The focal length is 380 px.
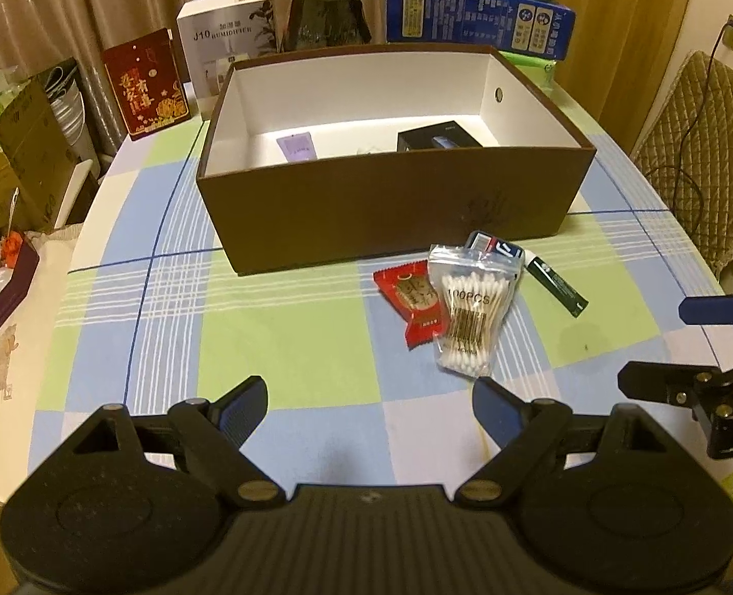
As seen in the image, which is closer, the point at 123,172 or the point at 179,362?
the point at 179,362

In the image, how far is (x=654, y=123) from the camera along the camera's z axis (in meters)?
0.705

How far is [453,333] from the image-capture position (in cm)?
27.3

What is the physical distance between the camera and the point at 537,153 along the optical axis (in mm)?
273

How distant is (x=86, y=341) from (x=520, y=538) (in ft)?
1.300

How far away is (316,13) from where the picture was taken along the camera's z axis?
399 mm

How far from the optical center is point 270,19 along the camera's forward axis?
0.396m

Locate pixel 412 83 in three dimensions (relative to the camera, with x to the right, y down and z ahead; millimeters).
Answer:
(60, -282, 444)

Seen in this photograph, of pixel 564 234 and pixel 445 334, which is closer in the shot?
pixel 445 334

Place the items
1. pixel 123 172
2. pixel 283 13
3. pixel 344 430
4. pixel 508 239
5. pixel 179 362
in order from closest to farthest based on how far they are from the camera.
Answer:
pixel 344 430, pixel 179 362, pixel 508 239, pixel 283 13, pixel 123 172

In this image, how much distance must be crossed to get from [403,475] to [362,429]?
46mm

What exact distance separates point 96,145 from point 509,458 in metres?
1.784

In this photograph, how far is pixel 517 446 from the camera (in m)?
0.074

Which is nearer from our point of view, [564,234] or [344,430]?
[344,430]

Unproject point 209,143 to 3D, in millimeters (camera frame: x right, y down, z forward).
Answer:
(-134, -130, 284)

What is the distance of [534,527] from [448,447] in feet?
0.733

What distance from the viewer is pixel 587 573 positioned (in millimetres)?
36

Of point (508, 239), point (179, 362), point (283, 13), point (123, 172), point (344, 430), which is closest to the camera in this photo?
point (344, 430)

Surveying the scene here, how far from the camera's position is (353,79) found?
0.429m

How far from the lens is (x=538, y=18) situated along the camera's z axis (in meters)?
0.393

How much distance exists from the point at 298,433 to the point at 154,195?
13.75 inches

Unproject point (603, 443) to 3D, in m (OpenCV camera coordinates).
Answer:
(0.053, 0.033, 0.069)

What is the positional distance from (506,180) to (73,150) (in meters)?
1.461
